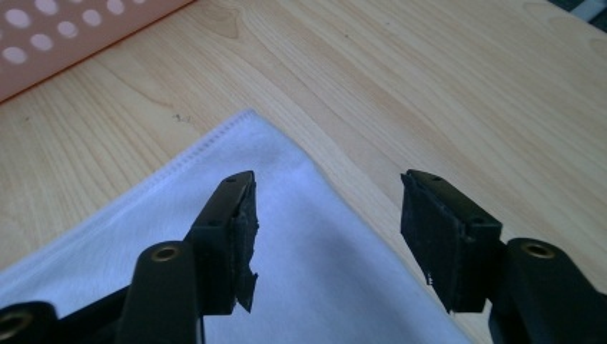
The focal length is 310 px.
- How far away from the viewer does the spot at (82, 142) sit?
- 6.8 inches.
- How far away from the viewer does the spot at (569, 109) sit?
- 7.1 inches.
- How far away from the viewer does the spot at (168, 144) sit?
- 6.8 inches.
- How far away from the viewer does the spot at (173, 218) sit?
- 6.1 inches.
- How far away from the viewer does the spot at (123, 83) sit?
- 7.5 inches.
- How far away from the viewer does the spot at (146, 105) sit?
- 7.2 inches.
